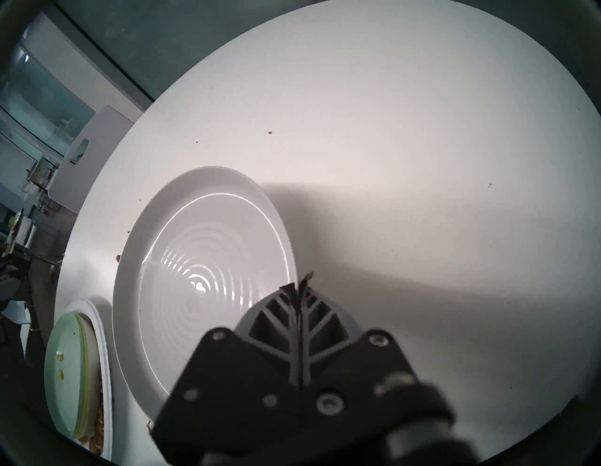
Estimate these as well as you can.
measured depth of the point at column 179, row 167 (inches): 13
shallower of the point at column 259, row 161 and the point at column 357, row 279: point at column 357, row 279
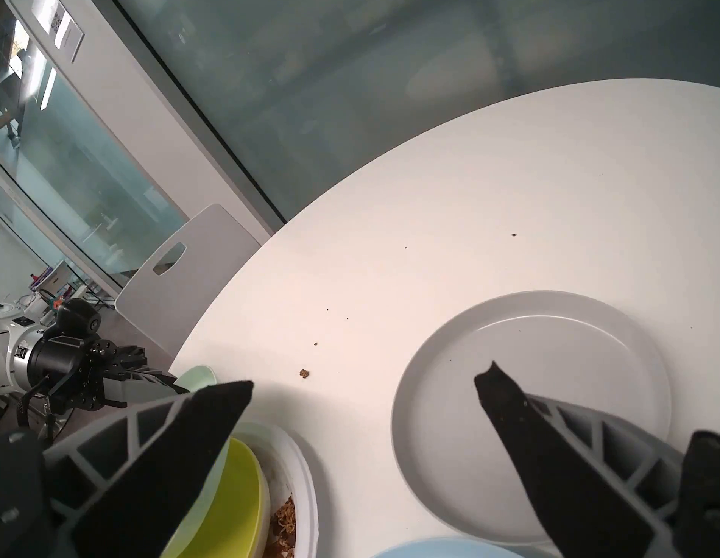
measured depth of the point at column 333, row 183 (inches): 46
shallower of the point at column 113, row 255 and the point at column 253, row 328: point at column 253, row 328
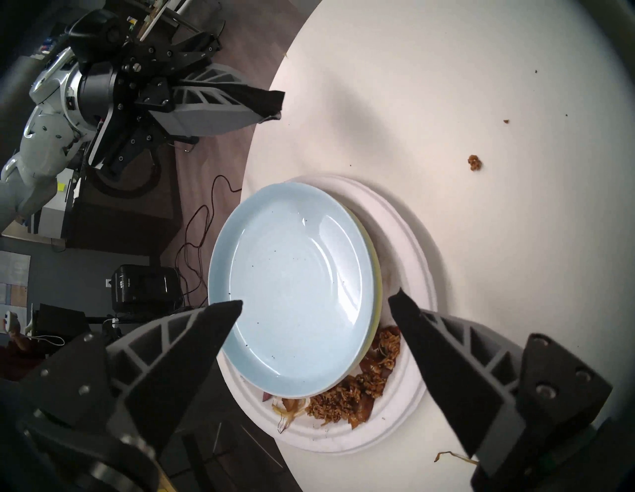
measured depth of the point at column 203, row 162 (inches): 79
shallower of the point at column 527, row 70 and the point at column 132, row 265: point at column 527, row 70
